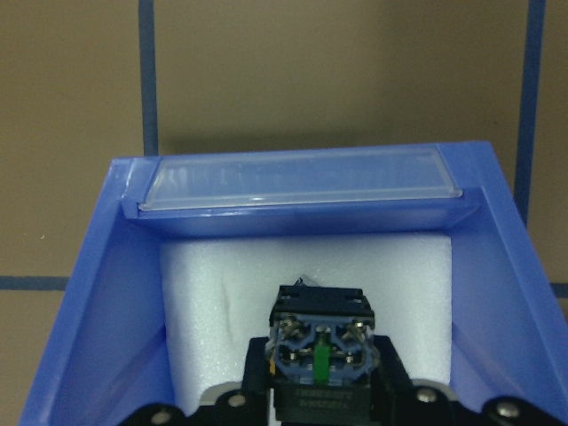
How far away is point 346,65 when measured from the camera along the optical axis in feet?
0.841

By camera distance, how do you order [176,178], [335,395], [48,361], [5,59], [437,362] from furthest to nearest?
[5,59] > [437,362] > [176,178] > [48,361] > [335,395]

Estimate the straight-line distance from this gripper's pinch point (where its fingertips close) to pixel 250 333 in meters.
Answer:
0.096

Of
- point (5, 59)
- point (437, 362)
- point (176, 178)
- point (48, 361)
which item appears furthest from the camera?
point (5, 59)

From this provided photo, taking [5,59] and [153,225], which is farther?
[5,59]

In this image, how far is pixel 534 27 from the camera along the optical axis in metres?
0.248

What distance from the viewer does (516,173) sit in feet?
0.850

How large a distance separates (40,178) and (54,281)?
71 mm

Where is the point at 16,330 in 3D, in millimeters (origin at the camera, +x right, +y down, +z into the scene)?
(-191, 82, 289)

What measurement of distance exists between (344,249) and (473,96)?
0.411ft

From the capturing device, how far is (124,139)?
26.9 centimetres

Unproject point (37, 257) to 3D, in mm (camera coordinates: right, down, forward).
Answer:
(-171, 30, 282)

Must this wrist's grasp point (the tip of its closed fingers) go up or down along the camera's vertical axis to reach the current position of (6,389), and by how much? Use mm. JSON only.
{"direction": "down", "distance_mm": 69}

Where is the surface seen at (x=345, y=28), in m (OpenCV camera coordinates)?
(0.037, -0.115, 0.254)

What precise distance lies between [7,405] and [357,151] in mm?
306

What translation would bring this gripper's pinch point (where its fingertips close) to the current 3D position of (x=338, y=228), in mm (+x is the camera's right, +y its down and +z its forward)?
(17, -50, 70)

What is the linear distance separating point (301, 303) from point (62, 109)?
21.8 cm

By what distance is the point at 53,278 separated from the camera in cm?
28.3

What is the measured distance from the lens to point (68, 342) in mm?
162

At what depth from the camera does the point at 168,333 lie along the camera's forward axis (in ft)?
0.825

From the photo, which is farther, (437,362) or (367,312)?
(437,362)

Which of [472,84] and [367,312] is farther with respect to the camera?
[472,84]

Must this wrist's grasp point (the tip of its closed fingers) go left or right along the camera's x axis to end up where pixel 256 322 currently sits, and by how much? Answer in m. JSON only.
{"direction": "left", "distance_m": 0.030}

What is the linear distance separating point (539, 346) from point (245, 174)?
0.481 ft

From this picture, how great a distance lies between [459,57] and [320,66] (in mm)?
85

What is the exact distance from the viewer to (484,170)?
202 millimetres

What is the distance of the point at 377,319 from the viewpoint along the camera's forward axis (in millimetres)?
244
